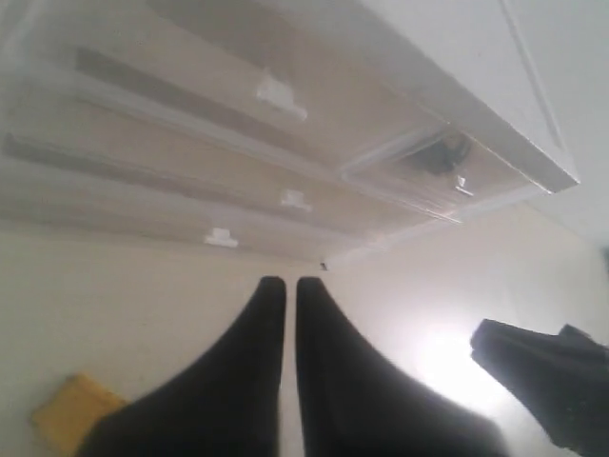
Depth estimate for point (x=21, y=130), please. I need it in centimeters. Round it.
I'd estimate 21 cm.
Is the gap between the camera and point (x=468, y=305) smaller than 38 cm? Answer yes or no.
no
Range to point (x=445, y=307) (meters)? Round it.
Somewhere near 0.67 m.
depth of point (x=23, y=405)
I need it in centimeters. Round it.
Point (x=23, y=405) sits about 25 cm away.
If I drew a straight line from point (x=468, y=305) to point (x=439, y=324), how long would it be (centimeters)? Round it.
They're about 12 cm apart.
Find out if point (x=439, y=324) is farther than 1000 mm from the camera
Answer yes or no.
no
